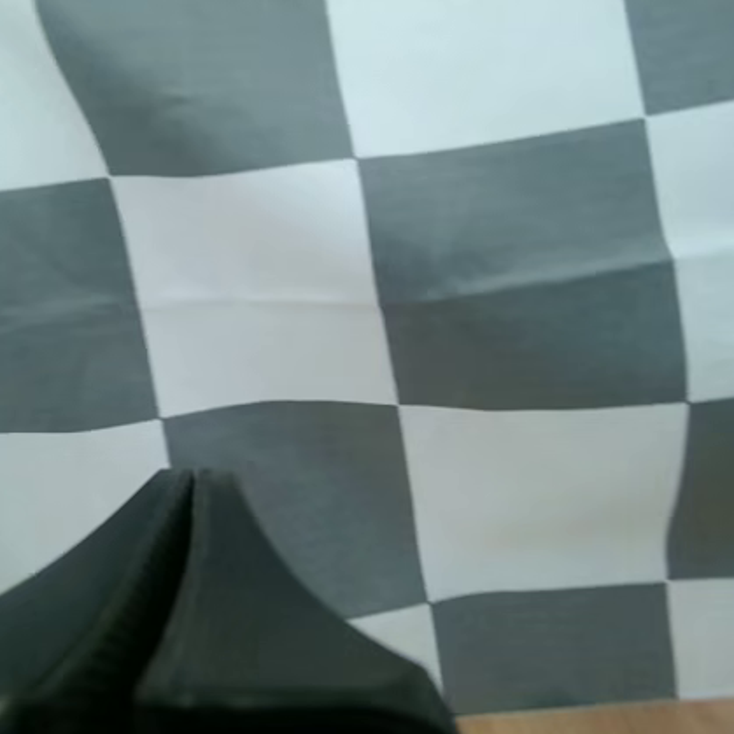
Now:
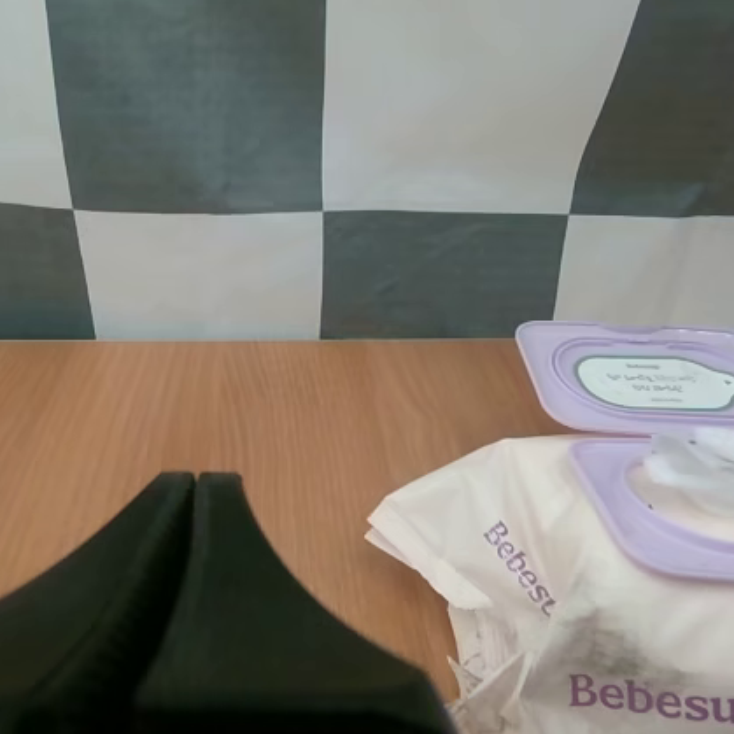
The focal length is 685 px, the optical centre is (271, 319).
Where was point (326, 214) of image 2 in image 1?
[433, 605]
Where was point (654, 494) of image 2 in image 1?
out of view
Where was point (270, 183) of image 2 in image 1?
[377, 585]
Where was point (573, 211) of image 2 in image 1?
[670, 577]
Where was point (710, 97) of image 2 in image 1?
out of view
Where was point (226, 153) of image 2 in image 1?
[334, 567]
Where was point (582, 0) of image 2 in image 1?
[633, 430]
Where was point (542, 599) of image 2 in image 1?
out of view
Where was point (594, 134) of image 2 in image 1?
[674, 518]
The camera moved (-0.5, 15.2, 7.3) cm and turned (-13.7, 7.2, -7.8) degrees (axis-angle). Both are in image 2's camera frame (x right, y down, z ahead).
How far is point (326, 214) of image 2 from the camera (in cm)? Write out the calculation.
In image 1: (433, 605)
Lens distortion: small
With the camera's turn undone = (433, 605) rotated by (13.7, -7.2, 7.8) degrees = (310, 436)
Disparity in y = 436 - 214 = 222 px
Pixels from centre = 436 - 319 = 117 px
Depth = (focal length * move down - pixels from centre * move ahead) / disparity = (685 * 15.2 - 117 * 7.3) / 222 = (10412 - 854.1) / 222 = 9557.9 / 222 = 43.1 cm
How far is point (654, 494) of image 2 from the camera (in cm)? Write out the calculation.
In image 1: out of view, so can't triangulate
Depth ≈ 22.4 cm
